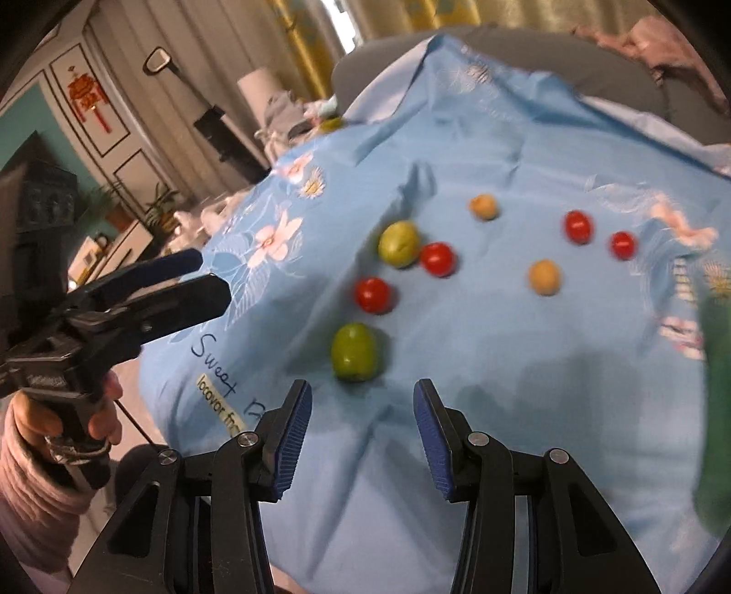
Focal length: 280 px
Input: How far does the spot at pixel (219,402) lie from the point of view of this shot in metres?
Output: 0.205 meters.
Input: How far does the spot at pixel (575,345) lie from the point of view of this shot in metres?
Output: 0.146 meters.
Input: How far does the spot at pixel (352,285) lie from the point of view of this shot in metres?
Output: 0.209 meters.
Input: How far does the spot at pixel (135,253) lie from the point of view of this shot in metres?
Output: 1.470 meters.
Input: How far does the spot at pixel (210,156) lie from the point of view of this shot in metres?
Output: 1.413 meters.
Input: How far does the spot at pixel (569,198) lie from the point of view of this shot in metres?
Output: 0.207 meters.
